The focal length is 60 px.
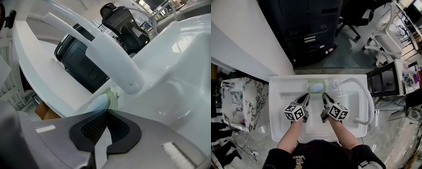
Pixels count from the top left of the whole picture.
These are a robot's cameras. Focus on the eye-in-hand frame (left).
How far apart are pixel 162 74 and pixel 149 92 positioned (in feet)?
0.121

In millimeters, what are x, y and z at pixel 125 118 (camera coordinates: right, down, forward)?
(27, 48, 74)

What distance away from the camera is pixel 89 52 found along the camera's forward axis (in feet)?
0.275

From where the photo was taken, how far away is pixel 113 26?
0.566 metres

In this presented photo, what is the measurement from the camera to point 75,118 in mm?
70

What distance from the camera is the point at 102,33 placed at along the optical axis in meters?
0.070

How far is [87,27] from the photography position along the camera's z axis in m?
0.071

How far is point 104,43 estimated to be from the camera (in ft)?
0.243

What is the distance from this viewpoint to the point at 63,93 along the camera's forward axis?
1.172 ft

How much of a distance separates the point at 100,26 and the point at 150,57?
598.1 cm

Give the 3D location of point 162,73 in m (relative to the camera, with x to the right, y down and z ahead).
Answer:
(0.093, -0.017, 0.071)

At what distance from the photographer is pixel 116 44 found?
3.01 inches

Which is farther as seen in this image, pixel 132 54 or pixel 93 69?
pixel 132 54

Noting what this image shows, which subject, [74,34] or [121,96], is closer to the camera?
[74,34]

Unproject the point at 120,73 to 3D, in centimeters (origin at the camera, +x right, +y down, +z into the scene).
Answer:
(2.4, -1.7, 9.1)

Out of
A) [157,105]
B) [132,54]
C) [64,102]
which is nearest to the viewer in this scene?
[157,105]

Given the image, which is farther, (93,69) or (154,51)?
(93,69)

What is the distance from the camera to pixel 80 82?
596mm

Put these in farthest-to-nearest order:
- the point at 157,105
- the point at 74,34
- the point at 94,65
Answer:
1. the point at 94,65
2. the point at 157,105
3. the point at 74,34

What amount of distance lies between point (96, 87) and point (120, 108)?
1.632 ft

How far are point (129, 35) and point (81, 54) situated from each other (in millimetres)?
718

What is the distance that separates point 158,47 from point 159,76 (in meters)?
0.083

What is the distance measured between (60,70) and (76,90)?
0.243m
